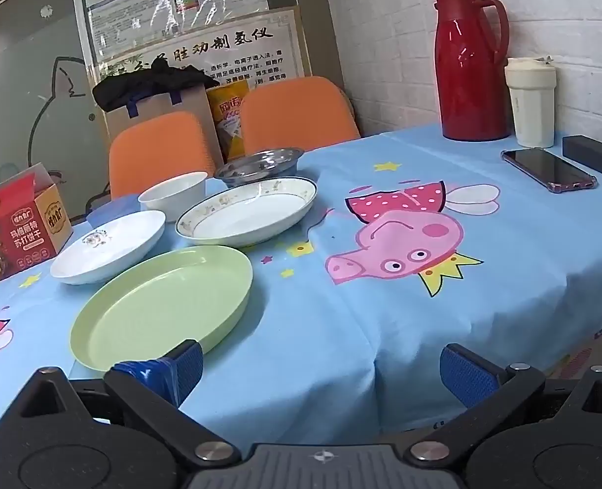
Depth to the spot at 230,63, please. Give it in cm. A rough figure will do. 144 cm from the camera.
Depth to the spot at 346,26, please. Give it in cm. A rough figure will do. 128 cm from the camera.
Depth to the spot at 530,35, please. Give it in cm. A rough figure will do. 47 cm from the camera.
Depth to the spot at 124,230, please. Give it in cm. A rough figure will do. 52 cm from the camera.
Depth to the spot at 261,359, please. Give it in cm. A rough figure will do. 24 cm from the camera.
Depth to the spot at 307,394, please. Give it in cm. A rough figure will do. 21 cm from the camera.
Measure the straight-line distance from the spot at 494,7 to the spot at 230,63. Give it in cm. A rough figure will do. My estimate is 119 cm.
Say how far the spot at 261,359 is from the spot at 307,394. Give it in cm. A rough figure will do. Roughly 5 cm.
